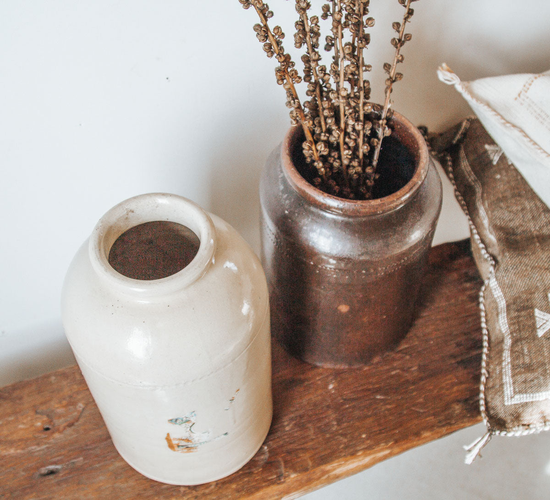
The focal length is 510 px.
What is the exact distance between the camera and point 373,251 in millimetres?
533

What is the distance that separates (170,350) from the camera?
1.40ft

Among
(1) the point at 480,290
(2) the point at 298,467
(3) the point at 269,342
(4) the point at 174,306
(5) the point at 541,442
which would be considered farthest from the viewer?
(5) the point at 541,442

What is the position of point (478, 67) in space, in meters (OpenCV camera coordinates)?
(0.29, -0.26, 0.72)

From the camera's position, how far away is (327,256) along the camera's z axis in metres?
0.54

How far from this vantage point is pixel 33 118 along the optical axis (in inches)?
21.6

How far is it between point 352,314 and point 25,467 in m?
0.45

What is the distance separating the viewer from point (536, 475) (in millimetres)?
1003

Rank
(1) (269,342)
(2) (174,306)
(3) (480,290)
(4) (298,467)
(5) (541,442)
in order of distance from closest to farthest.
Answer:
(2) (174,306), (1) (269,342), (4) (298,467), (3) (480,290), (5) (541,442)

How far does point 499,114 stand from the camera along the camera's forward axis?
644 millimetres

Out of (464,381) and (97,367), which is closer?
(97,367)

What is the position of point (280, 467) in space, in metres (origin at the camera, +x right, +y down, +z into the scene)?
(0.01, 0.27, 0.63)

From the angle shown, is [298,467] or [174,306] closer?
[174,306]

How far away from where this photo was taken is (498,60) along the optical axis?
724 millimetres

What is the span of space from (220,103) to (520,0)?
41 centimetres

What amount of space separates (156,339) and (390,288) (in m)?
0.28

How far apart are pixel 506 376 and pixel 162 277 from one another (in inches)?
17.9

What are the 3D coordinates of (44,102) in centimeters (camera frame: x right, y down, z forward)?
(-24, -16, 54)

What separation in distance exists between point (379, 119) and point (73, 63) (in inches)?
13.1

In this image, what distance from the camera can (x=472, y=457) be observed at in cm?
65

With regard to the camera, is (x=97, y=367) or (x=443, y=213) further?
(x=443, y=213)

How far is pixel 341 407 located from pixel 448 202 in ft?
1.42

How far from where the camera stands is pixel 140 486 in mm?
617
